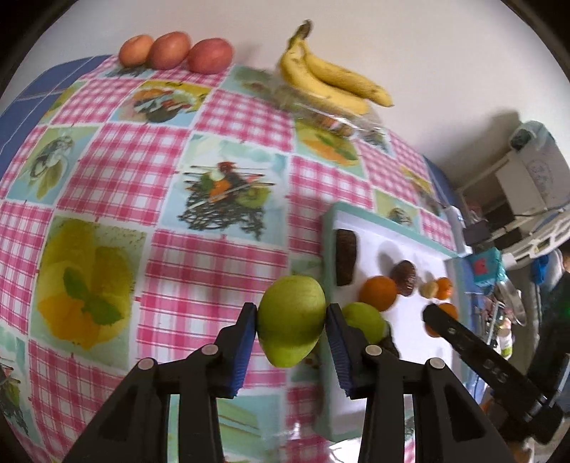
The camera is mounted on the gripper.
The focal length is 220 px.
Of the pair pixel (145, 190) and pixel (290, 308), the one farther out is pixel (145, 190).
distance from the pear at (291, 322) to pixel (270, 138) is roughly 0.23 metres
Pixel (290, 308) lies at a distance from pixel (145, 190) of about 0.17 metres.
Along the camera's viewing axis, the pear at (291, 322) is 0.10 metres out.
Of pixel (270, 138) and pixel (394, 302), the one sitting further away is pixel (270, 138).
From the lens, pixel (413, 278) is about 0.23 metres away.
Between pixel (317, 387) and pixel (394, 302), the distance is 0.11 metres.
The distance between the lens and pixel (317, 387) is 0.17 metres.
